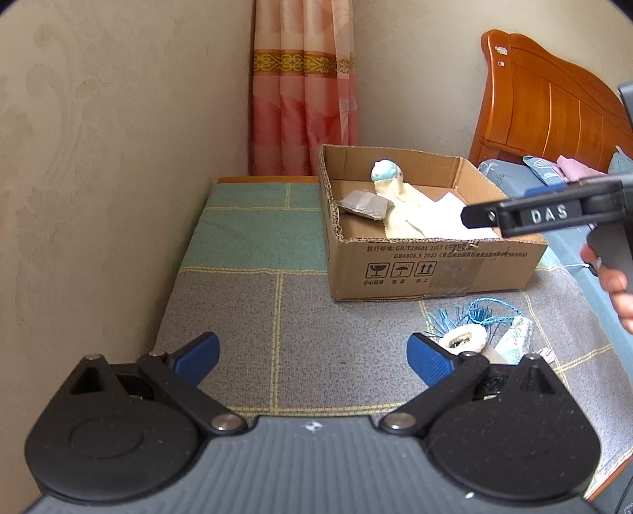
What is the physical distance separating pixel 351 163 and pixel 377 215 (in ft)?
0.453

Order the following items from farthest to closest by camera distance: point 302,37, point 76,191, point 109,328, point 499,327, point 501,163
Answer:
point 501,163
point 302,37
point 499,327
point 109,328
point 76,191

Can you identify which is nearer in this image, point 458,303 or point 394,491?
point 394,491

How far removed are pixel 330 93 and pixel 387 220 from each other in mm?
556

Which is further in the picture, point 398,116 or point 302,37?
point 398,116

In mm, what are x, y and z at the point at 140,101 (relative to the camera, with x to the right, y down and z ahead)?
(-154, -147, 199)

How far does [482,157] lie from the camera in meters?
1.037

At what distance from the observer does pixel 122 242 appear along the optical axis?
0.203 metres

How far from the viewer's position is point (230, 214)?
38.5 centimetres

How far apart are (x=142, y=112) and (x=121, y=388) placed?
246 millimetres

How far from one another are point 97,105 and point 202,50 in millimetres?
261

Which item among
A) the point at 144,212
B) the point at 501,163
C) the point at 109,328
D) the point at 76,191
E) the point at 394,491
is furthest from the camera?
the point at 501,163

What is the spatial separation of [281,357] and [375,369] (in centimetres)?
7.9

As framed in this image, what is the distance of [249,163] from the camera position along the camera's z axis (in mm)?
809

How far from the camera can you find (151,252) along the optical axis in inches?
10.09

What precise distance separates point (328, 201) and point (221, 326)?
6.20 inches

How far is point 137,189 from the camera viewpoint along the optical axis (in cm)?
22.3

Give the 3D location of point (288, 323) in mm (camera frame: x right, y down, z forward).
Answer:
(-22, 51, 261)

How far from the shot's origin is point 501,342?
22.0 cm

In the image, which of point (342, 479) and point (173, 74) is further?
point (173, 74)

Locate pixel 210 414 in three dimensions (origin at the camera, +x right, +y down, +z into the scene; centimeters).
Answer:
(-2.5, 3.6, 6.2)

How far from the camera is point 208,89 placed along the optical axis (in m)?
0.374

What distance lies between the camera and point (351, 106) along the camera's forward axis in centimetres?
84.2
